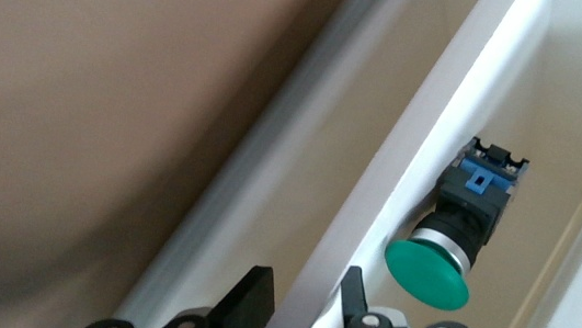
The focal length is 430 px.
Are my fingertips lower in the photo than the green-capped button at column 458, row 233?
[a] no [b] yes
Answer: [b] yes
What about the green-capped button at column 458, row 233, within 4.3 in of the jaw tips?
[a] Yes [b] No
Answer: [a] Yes
